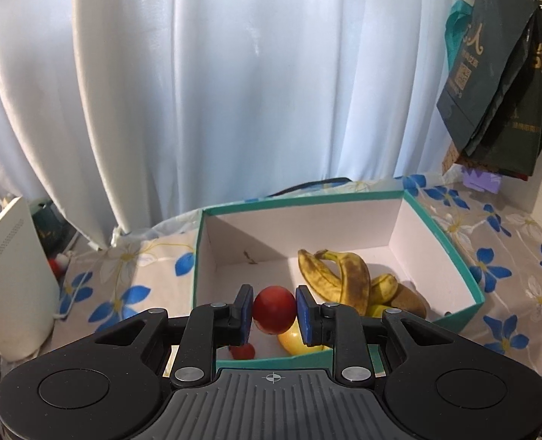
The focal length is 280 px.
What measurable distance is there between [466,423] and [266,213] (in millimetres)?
342

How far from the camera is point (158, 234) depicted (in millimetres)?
488

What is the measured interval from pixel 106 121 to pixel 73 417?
0.440 metres

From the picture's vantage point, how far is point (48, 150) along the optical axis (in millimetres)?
360

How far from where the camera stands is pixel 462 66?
0.373 meters

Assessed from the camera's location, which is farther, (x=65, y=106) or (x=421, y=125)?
(x=421, y=125)

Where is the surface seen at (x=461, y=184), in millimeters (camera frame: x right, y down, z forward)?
(471, -89, 584)

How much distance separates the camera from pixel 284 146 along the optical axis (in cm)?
54.9

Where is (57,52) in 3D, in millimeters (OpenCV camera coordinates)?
(-333, -262, 286)

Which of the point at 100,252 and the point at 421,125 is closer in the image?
the point at 100,252

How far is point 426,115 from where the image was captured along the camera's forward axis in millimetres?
556

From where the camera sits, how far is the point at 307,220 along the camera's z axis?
38.6 centimetres

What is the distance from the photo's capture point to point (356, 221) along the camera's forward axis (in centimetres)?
39.8

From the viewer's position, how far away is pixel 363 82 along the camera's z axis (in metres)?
0.492

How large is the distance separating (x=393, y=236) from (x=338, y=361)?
1.304 ft

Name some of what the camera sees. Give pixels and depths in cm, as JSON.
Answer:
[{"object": "red fruit", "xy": [273, 310], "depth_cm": 12.1}]

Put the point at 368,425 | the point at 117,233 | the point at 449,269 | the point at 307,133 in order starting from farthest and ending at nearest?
the point at 307,133, the point at 117,233, the point at 449,269, the point at 368,425

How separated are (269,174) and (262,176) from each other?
15 mm
